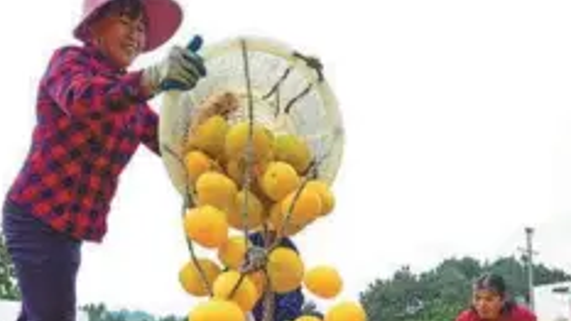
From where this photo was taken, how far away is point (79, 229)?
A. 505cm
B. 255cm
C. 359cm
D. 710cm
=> B
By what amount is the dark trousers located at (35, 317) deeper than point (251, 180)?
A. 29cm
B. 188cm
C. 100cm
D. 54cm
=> D
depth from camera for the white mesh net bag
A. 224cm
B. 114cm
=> A
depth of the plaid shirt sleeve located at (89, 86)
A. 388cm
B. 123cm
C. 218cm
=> C
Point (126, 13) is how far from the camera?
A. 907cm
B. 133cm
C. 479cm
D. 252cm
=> D
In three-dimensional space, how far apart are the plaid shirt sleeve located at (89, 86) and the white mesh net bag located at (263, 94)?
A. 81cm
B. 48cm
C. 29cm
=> B
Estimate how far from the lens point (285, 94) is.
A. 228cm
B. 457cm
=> A
